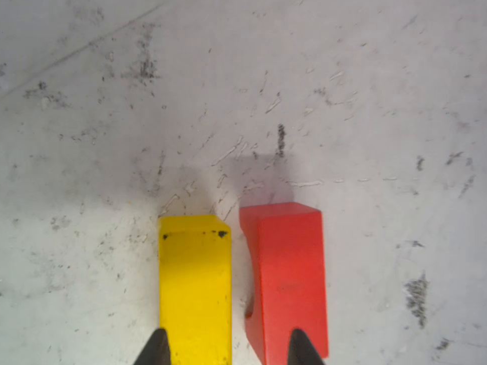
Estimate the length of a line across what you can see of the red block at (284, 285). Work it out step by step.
Physical size: about 3.1 cm
Edge pixels: (254, 287), (324, 283)
Size in pixels = sqrt((324 - 254)^2 + (287 - 283)^2) = 70 px
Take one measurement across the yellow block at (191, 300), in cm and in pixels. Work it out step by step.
Physical size: about 2.8 cm
Edge pixels: (160, 301), (230, 300)
Size in pixels = sqrt((230 - 160)^2 + (301 - 300)^2) = 70 px
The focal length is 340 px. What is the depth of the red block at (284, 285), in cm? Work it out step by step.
Distance = focal length * physical size / size in pixels = 340 * 3.1 / 70 = 15.1 cm
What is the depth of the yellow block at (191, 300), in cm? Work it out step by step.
Distance = focal length * physical size / size in pixels = 340 * 2.8 / 70 = 13.6 cm
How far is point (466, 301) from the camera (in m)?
0.20
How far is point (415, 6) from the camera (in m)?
0.19
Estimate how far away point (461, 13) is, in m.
0.20
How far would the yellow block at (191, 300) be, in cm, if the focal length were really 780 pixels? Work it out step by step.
Distance = focal length * physical size / size in pixels = 780 * 2.8 / 70 = 31.2 cm
